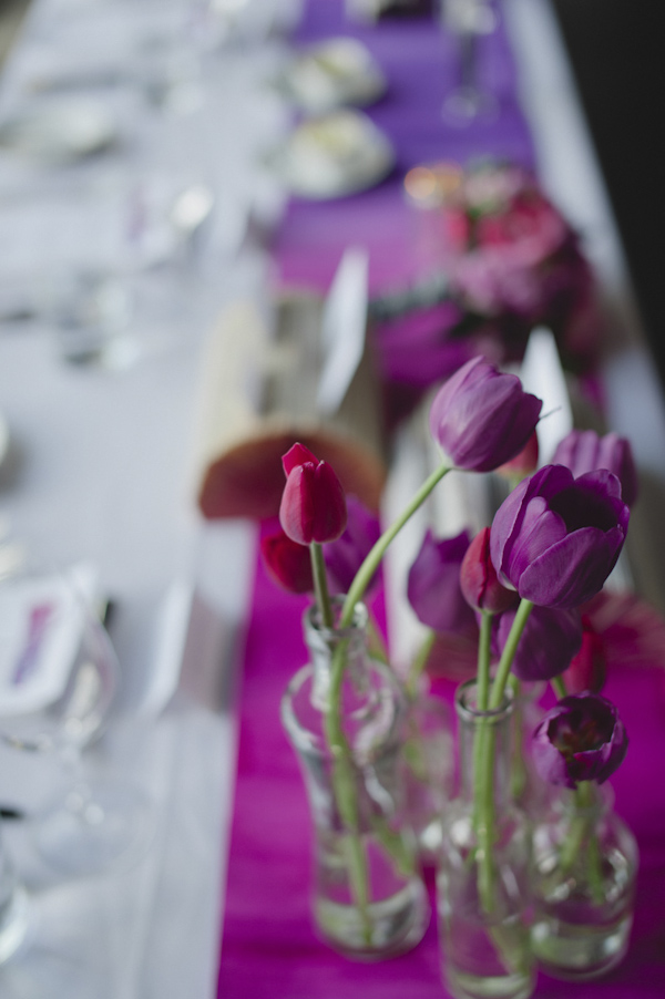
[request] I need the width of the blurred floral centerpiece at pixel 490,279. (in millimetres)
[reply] 206 mm
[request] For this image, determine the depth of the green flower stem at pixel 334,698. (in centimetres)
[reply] 67.9 cm
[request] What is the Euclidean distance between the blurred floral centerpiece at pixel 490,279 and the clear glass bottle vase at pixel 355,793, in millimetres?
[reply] 523 mm
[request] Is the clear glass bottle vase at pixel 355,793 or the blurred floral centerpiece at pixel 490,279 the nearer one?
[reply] the clear glass bottle vase
